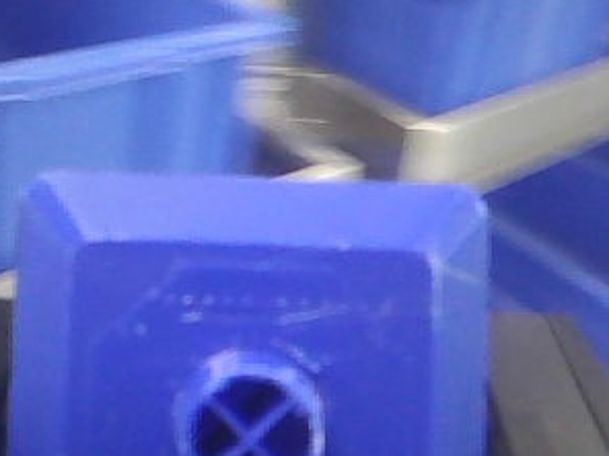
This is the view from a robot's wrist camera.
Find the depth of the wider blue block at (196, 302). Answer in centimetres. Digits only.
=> 9.3
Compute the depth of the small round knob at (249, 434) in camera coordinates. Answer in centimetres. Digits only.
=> 9.3
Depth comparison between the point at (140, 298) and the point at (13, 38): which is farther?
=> point at (13, 38)
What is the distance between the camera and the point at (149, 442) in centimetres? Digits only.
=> 9.4
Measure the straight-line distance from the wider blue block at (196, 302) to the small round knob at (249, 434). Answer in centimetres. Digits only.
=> 1.3
